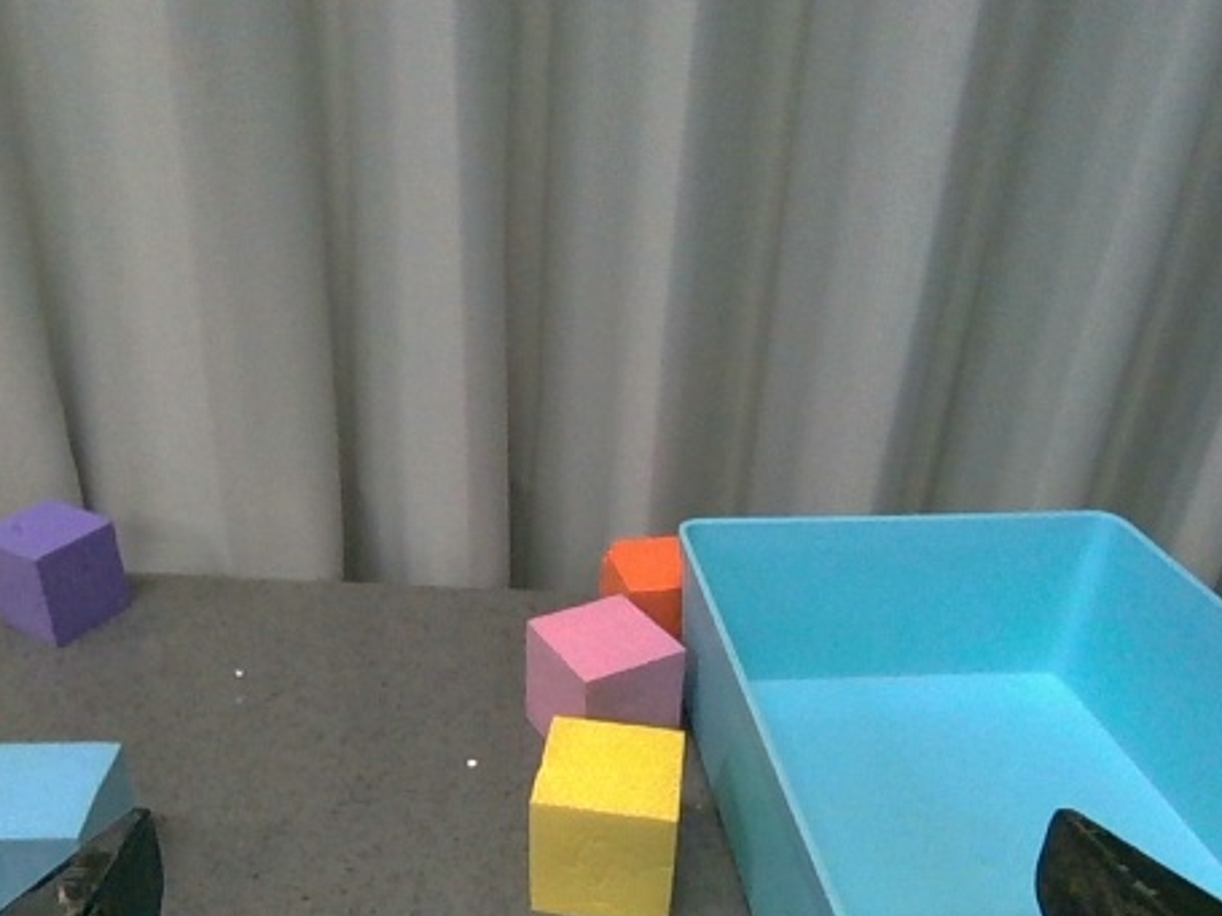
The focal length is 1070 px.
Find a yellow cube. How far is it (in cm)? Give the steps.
Location: (605, 799)
Opposite edges: (529, 812), (676, 830)
Span in the image = √((676 − 529)² + (830 − 812)²) = 148 px
True span ≈ 5.9 cm
Depth = focal length × true span ÷ span in the image = 1070 × 5.9 ÷ 148 = 42.7 cm
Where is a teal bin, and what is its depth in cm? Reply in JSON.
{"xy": [914, 686], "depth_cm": 60.6}
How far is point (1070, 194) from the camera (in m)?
0.623
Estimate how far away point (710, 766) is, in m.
0.520
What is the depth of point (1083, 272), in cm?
62.3
